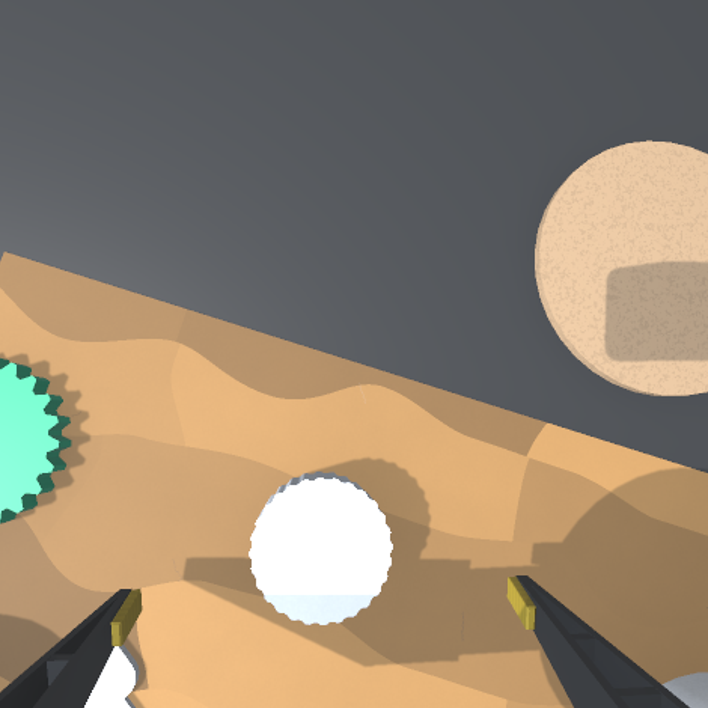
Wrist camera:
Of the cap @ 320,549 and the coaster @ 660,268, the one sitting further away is the coaster.
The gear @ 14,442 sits 155 mm from the camera.
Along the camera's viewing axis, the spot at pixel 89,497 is 163 mm out.
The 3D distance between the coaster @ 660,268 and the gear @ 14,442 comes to 207 mm.
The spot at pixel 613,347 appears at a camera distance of 179 mm.
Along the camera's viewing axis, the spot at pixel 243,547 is 165 mm out.
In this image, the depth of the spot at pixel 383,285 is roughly 179 mm.
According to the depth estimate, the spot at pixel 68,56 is 181 mm from the camera.
